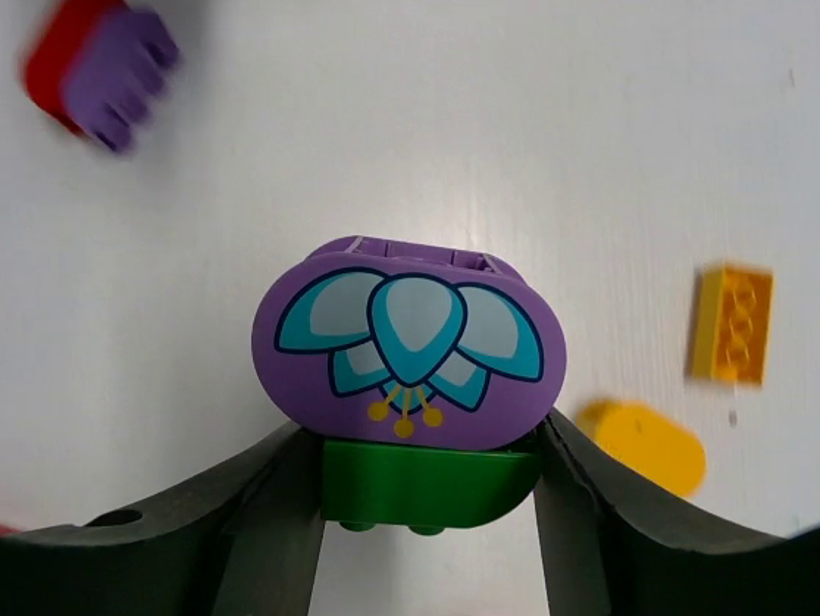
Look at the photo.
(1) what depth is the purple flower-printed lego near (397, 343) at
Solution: 11.3 centimetres.
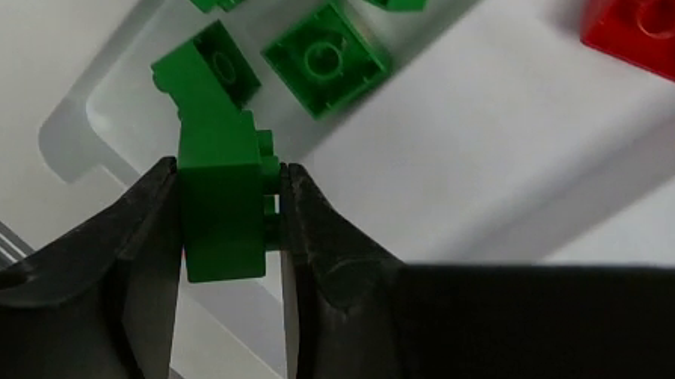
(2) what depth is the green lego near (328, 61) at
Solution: 20.5 centimetres.
